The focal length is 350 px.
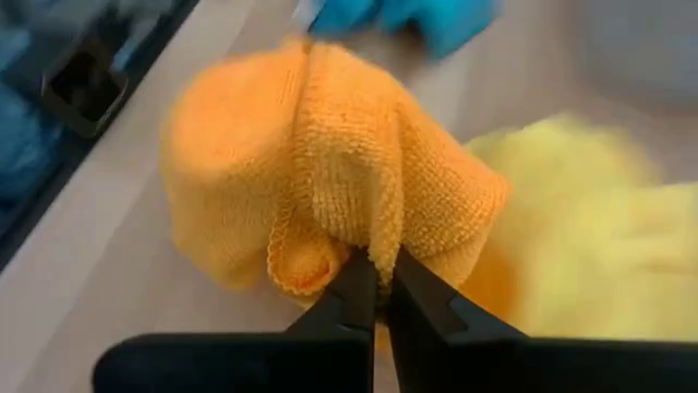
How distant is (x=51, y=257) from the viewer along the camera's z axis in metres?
0.196

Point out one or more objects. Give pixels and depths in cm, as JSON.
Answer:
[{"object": "orange towel", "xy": [347, 235], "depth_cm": 10.0}]

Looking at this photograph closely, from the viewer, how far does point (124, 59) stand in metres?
0.247

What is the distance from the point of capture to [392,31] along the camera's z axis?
0.951ft

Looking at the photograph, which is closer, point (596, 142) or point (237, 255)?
point (237, 255)

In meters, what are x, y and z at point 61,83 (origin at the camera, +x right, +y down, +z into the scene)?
(-0.163, -0.064, 0.196)

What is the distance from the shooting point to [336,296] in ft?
0.231

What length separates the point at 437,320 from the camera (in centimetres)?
6.3

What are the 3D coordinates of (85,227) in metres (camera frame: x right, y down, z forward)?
(-0.156, 0.017, 0.204)

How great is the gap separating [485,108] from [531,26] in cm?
10.9

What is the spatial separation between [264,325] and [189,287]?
0.156ft

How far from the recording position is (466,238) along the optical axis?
0.340 ft

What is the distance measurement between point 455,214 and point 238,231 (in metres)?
0.068

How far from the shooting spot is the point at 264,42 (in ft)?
0.901

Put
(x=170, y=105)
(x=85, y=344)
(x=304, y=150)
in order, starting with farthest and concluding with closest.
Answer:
(x=170, y=105), (x=85, y=344), (x=304, y=150)

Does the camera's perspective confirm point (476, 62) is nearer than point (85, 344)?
No

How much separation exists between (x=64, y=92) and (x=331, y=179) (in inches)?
7.82

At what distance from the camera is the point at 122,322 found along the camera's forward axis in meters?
0.185
